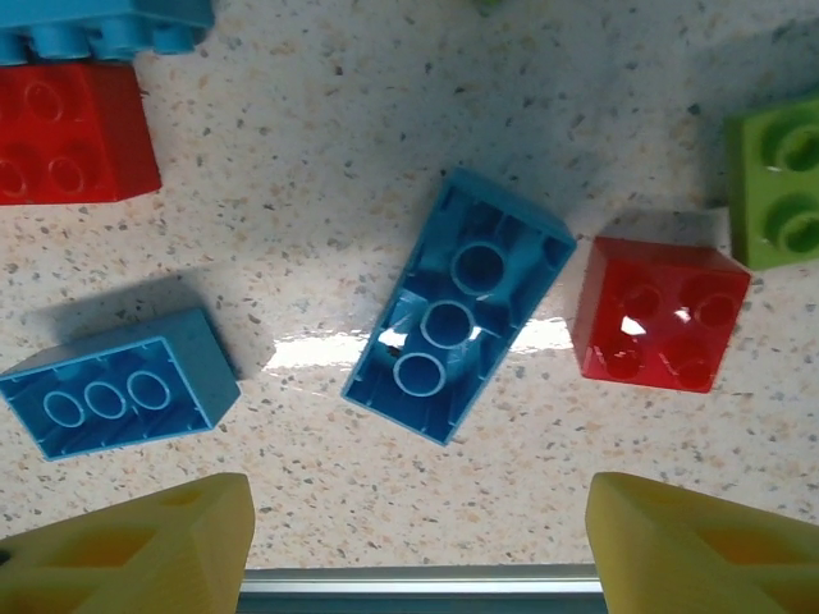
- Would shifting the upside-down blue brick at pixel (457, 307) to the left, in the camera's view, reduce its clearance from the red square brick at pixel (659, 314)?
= no
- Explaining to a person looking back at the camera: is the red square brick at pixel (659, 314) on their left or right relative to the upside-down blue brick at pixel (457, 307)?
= left
